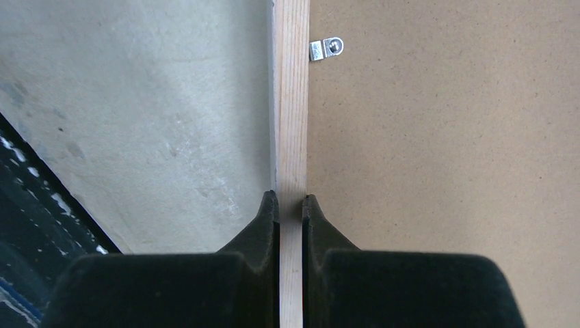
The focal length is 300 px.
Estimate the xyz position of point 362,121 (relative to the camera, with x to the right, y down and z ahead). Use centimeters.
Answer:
(3.7, -2.6, 16.2)

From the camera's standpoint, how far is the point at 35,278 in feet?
0.577

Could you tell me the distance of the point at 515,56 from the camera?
165mm

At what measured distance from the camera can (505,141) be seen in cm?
18.4

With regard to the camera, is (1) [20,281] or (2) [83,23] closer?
(2) [83,23]

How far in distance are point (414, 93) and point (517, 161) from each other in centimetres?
9.3

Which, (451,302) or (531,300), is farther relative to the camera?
(531,300)

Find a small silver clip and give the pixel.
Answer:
(327, 48)

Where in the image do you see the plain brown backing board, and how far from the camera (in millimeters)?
(444, 171), 184 millimeters

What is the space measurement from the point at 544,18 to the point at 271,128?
16.1cm

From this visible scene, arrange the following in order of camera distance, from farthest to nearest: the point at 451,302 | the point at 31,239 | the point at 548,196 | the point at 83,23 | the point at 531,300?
the point at 531,300 > the point at 548,196 > the point at 31,239 > the point at 83,23 > the point at 451,302

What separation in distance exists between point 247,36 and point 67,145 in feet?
0.365

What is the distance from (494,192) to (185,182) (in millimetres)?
201

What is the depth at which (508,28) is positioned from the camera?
6.25 inches

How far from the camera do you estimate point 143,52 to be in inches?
5.67

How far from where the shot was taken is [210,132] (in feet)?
0.534

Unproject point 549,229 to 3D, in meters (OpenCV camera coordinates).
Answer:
(0.193, 0.046, 0.223)

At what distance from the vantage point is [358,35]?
0.146m

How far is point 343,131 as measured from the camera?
6.41 inches
